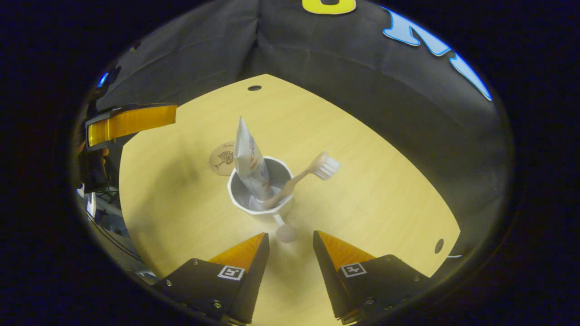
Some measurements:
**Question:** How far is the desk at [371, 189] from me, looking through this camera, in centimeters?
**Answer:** The desk at [371, 189] sits about 26.2 centimeters away.

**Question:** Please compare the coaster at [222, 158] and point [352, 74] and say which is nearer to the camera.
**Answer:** Should be the coaster at [222, 158].

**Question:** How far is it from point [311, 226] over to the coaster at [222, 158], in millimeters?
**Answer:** Roughly 250 millimeters in a straight line.

